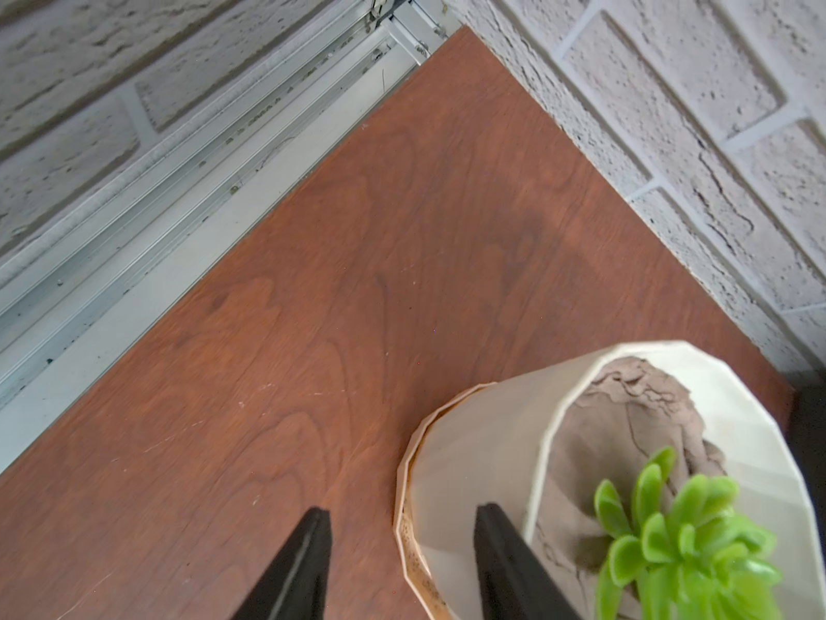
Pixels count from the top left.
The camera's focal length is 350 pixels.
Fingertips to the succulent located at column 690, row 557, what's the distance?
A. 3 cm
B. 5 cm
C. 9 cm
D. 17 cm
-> C. 9 cm
